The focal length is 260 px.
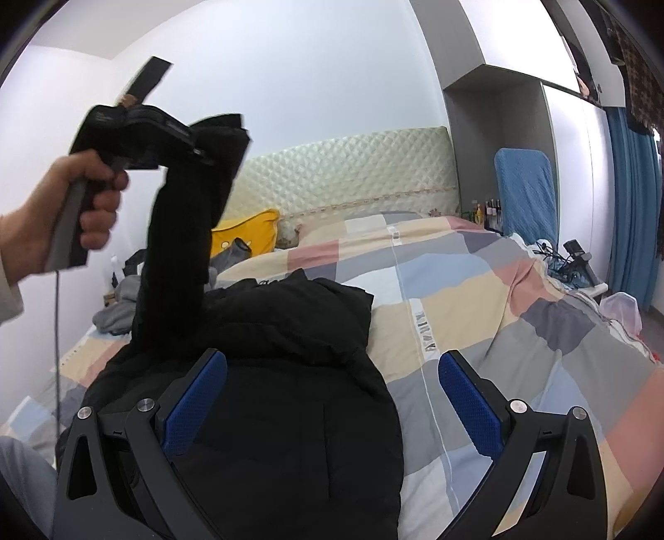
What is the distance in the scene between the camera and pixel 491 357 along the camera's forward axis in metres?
0.320

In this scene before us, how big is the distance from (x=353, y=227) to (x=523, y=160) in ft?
2.698

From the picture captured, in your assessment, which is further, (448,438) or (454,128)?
(454,128)

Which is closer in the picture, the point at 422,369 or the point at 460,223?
the point at 422,369

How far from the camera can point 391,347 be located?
422 mm

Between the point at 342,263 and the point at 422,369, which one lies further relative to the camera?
the point at 342,263

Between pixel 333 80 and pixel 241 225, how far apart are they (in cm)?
93.7

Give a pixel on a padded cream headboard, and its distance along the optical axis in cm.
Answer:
(345,166), 117.9 cm

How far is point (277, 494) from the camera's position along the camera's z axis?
160mm

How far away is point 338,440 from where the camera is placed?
23.2 cm

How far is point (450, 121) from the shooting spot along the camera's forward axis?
1070 millimetres

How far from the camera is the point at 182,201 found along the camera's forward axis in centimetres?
23.8

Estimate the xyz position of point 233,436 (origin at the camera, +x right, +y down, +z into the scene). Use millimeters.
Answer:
(-101, 168, 220)

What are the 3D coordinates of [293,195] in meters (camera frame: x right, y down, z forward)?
(-0.180, -0.415, 1.233)

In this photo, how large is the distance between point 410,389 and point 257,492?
0.236 m

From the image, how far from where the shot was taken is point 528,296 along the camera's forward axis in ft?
1.375

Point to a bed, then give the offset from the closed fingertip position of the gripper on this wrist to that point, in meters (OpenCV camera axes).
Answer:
[477,300], offset (0.314, 0.011, 0.347)

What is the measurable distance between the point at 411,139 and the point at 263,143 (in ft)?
2.577

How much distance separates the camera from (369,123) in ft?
3.830
